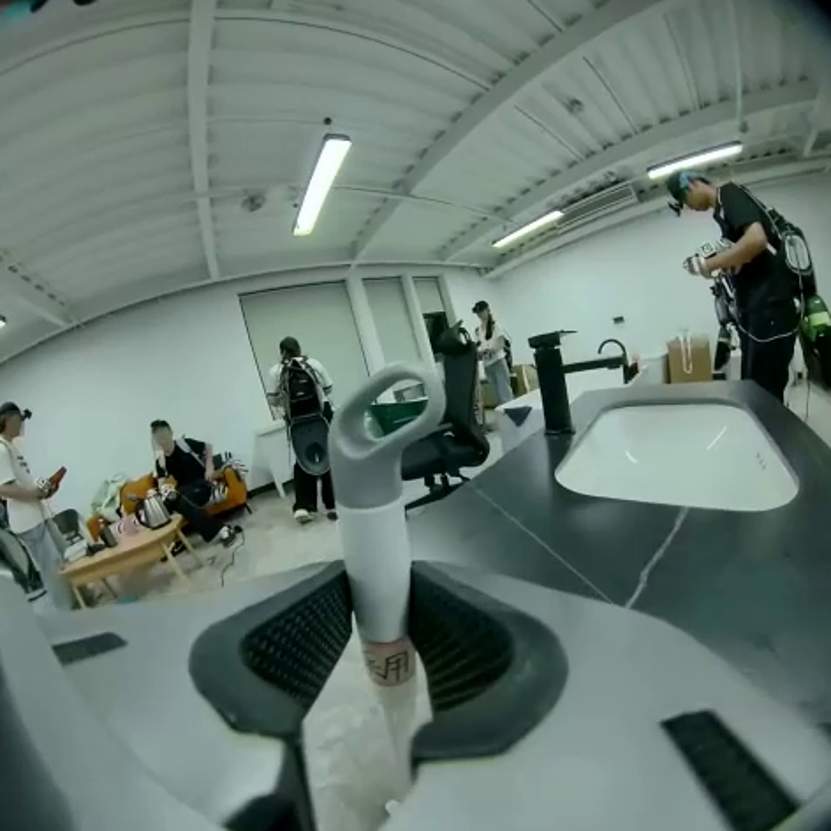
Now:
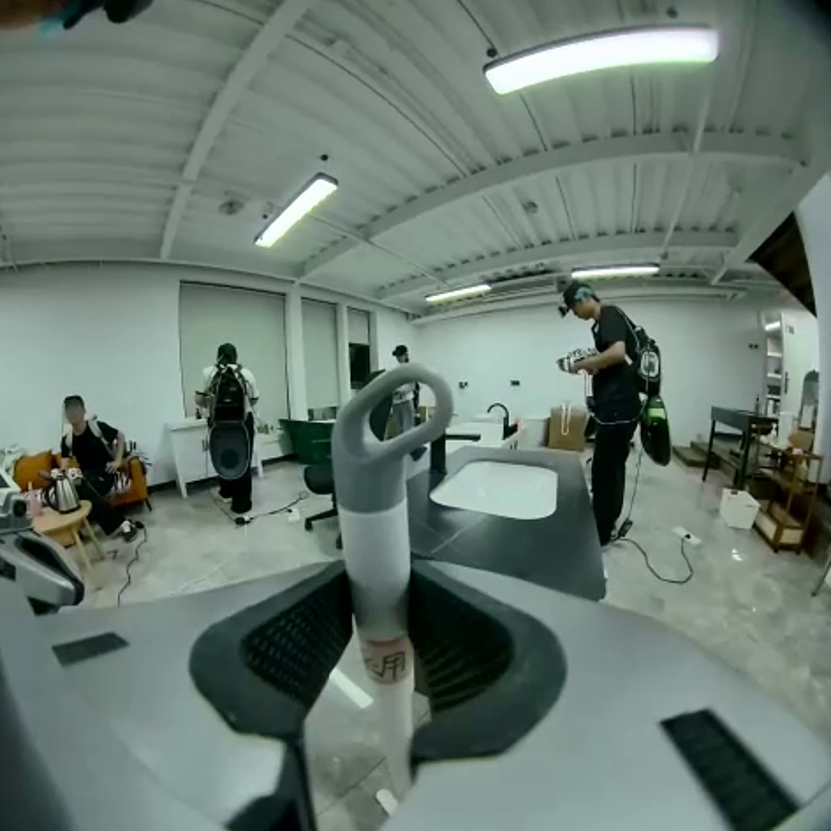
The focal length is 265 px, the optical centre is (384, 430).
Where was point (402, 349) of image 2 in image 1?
[482, 305]
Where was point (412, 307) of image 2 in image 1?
[482, 259]
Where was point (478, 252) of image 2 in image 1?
[535, 177]
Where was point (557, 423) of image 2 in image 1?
[677, 359]
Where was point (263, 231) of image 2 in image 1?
[296, 218]
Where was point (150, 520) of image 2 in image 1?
[249, 523]
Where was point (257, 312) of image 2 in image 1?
[322, 305]
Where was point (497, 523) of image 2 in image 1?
[716, 529]
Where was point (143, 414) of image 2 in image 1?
[232, 426]
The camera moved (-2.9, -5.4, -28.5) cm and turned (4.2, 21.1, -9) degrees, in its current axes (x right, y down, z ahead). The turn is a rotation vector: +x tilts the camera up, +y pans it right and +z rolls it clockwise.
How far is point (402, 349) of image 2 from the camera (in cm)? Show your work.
In image 1: (482, 305)
Lens distortion: too large to triangulate
Depth by eye ≈ 331.6 cm
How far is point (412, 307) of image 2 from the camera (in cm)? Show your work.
In image 1: (482, 259)
Lens distortion: too large to triangulate
Depth by eye ≈ 500.3 cm
